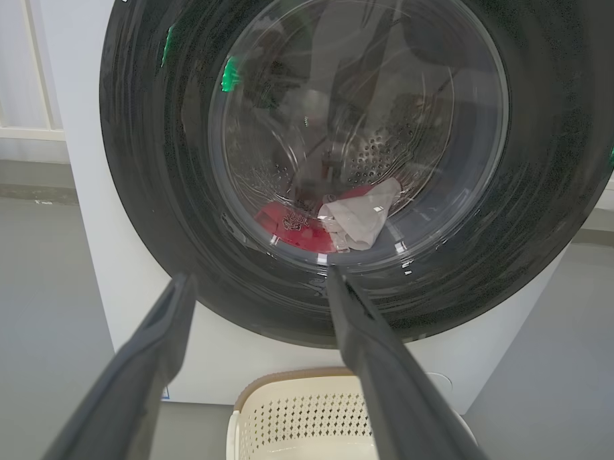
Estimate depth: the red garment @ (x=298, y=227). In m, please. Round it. 0.44
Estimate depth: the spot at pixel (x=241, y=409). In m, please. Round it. 0.40
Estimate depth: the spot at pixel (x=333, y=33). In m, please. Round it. 0.30
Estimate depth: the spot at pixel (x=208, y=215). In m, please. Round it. 0.34
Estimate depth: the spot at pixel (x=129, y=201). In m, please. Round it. 0.30
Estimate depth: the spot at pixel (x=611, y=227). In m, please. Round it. 1.25
